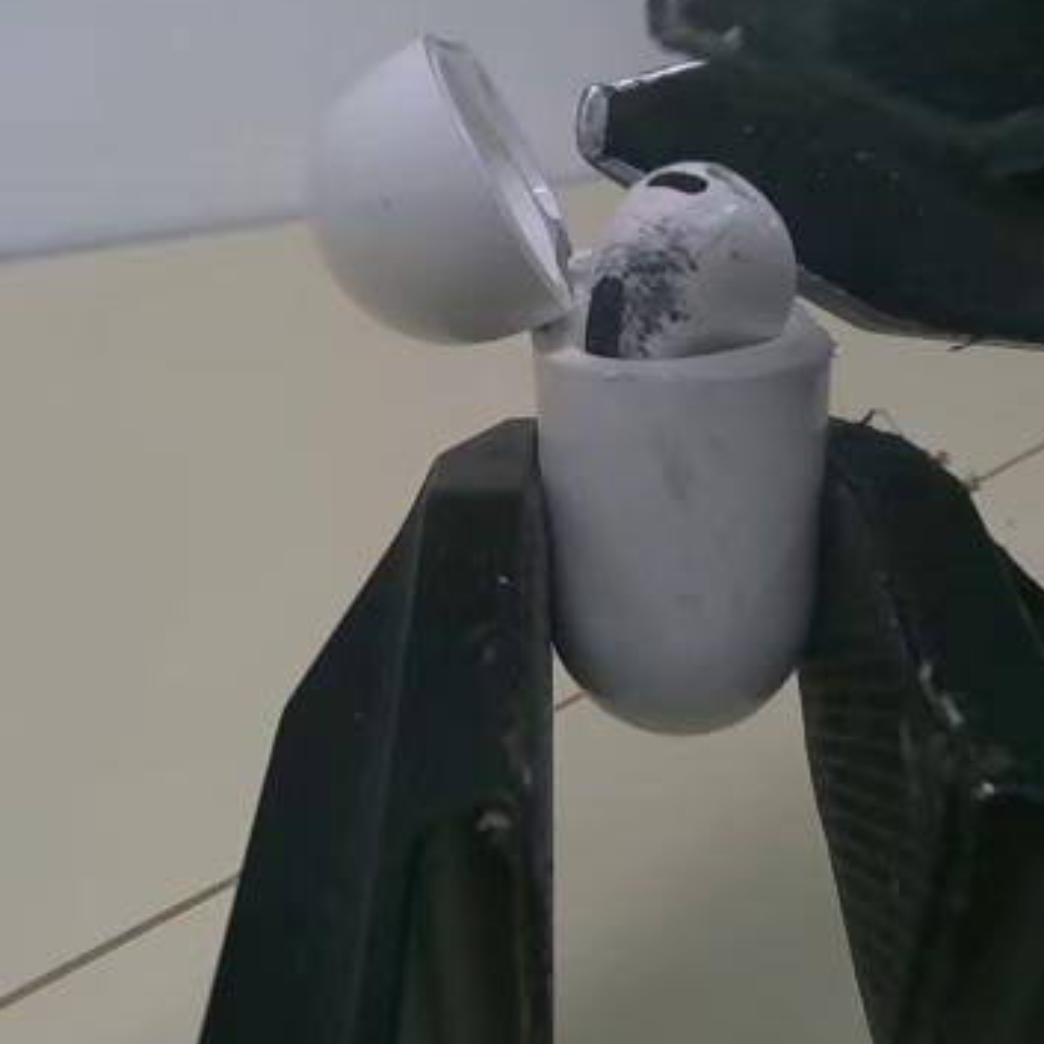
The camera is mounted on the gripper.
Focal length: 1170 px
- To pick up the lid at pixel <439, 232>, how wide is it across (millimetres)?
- About 16 mm.
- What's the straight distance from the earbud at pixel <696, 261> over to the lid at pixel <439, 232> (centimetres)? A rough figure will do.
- Best guess: 2 cm.
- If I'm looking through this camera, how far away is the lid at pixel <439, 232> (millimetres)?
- That's 71 mm.
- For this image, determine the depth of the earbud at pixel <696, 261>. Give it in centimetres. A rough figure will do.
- It's 8 cm away.
